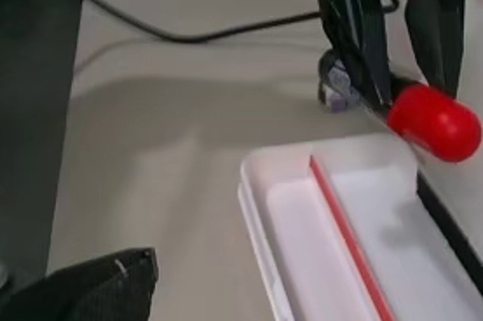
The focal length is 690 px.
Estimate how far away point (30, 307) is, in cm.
7.1
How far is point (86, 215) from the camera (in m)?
0.34
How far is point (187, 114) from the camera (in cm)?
41.5
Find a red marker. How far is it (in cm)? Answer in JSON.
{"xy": [424, 116], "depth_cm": 20.6}
